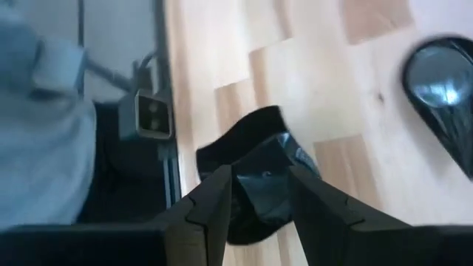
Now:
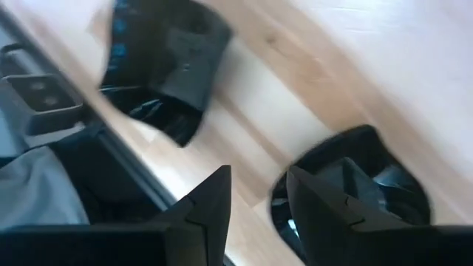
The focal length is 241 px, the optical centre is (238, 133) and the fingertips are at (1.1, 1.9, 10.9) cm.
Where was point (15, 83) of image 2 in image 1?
[140, 101]
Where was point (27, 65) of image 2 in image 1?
[154, 80]
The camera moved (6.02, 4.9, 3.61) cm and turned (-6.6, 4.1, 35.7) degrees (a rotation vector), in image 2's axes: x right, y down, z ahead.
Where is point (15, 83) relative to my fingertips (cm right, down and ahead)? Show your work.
Same point in image 1: (140, 101)
Lens distortion: small
Without the rotation = (140, 101) rotated by (6.6, -4.1, -35.7) degrees = (111, 144)
Disparity in x = 111 - 15 = 96 px
Pixels from centre = 111 - 238 = -127 px
Depth = (focal length × move right - pixels from centre × move ahead) / disparity = (241 × 6.02 - (-127) × 3.61) / 96 = (1450.82 - (-458.47)) / 96 = 1909.29 / 96 = 19.9 cm
Right of the camera ≈ -18.6 cm
Down from the camera ≈ -4.2 cm
From the fingertips = (right, down, depth) - fingertips = (-18.6, -4.2, 19.9) - (1.1, 1.9, 10.9) = (-19.7, -6.1, 9.0) cm
Is that point where the fingertips would close? no
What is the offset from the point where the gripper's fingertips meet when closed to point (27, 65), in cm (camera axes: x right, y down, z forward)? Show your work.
Same point in image 1: (154, 80)
Lens distortion: small
Without the rotation = (154, 80) rotated by (6.6, -4.1, -35.7) degrees = (109, 118)
Disparity in x = 109 - 27 = 82 px
Pixels from centre = 109 - 238 = -129 px
Depth = (focal length × move right - pixels from centre × move ahead) / disparity = (241 × 6.02 - (-129) × 3.61) / 82 = (1450.82 - (-465.69)) / 82 = 1916.51 / 82 = 23.4 cm
Right of the camera ≈ -20.7 cm
Down from the camera ≈ -6.7 cm
From the fingertips = (right, down, depth) - fingertips = (-20.7, -6.7, 23.4) - (1.1, 1.9, 10.9) = (-21.8, -8.6, 12.5) cm
Is that point where the fingertips would close? no
